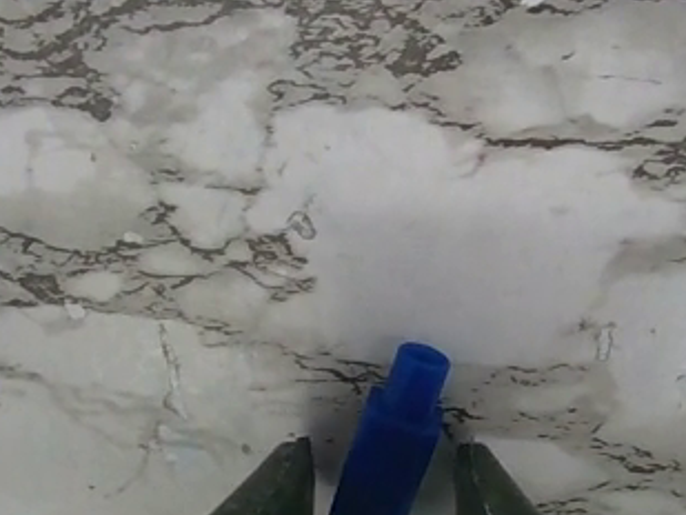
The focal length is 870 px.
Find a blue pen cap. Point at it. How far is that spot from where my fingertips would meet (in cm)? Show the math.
Where the fingertips would meet: pixel (383, 464), depth ≈ 14.9 cm
Blue pen cap: pixel (398, 431), depth ≈ 14.0 cm
Forward = object depth − fingertip depth = 14.0 − 14.9 = -0.9 cm
Right of the fingertips ≈ 0.3 cm
Down from the fingertips ≈ -0.6 cm
Distance = √(forward² + right² + down²) = √((-0.9)² + 0.3² + (-0.6)²) = 1.1 cm
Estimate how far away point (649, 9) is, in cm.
12.4
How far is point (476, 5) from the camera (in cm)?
12.6
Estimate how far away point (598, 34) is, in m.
0.126
